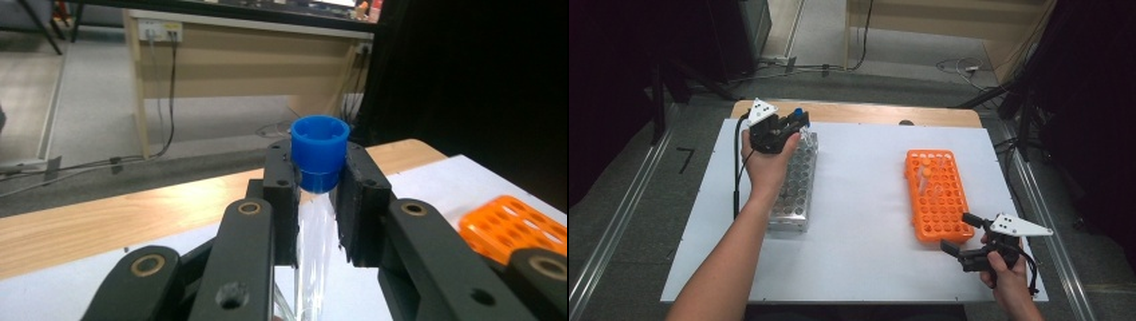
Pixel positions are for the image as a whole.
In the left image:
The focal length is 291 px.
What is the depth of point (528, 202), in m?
0.458
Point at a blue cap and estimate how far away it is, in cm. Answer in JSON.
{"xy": [320, 150], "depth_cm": 8.9}
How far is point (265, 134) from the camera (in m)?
1.936
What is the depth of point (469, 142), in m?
1.149
